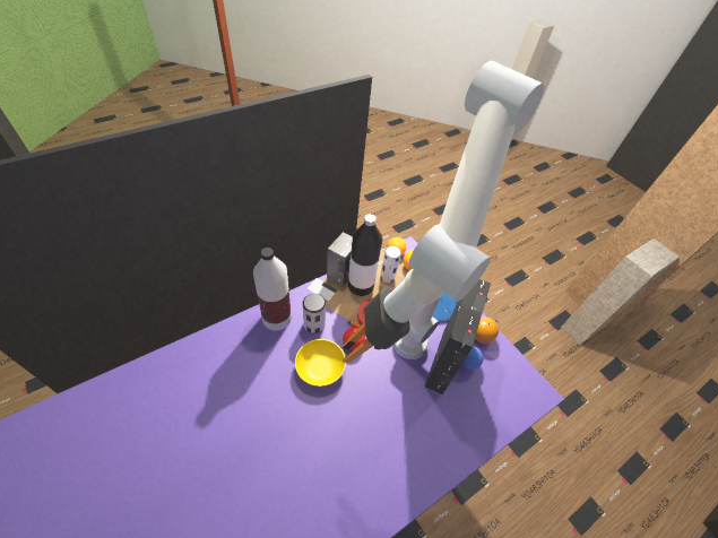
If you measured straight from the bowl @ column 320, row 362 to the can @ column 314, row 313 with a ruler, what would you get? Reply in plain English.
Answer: roughly 0.5 feet
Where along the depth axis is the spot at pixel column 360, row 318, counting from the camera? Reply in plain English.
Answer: 4.1 feet from the camera.
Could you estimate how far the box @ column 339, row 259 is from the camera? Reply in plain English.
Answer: Maybe 4.1 feet.
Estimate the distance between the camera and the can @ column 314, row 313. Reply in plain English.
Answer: Maybe 3.7 feet.
